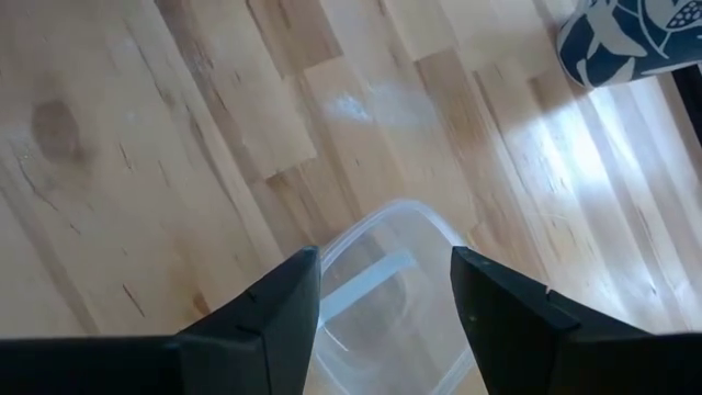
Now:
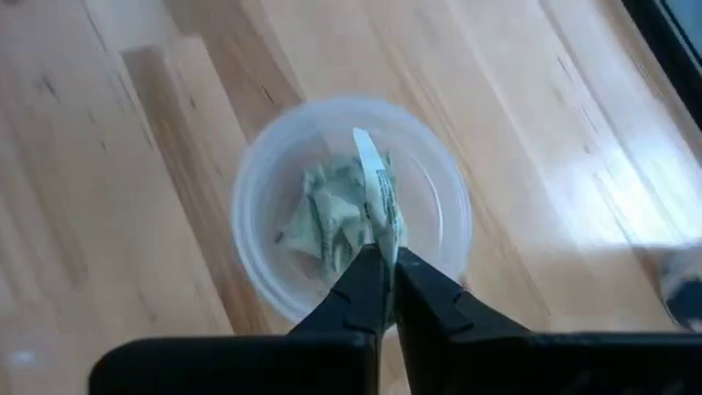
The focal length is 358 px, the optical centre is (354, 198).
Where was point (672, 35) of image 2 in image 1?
out of view
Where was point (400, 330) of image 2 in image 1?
on the gripper
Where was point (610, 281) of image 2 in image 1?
[510, 30]
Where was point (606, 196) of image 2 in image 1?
out of view
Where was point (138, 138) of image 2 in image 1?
out of view
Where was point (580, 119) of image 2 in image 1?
out of view
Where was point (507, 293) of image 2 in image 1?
[415, 18]
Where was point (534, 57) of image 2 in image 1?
out of view
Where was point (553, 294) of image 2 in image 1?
[458, 28]
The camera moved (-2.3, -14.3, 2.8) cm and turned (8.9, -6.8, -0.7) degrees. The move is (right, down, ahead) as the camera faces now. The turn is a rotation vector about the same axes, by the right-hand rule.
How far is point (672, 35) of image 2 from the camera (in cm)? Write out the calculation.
In image 1: out of view, so can't triangulate
Estimated depth ≈ 31.7 cm
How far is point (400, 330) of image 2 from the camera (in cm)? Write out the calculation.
In image 1: it moves with the camera, so can't triangulate
Estimated depth ≈ 9.0 cm
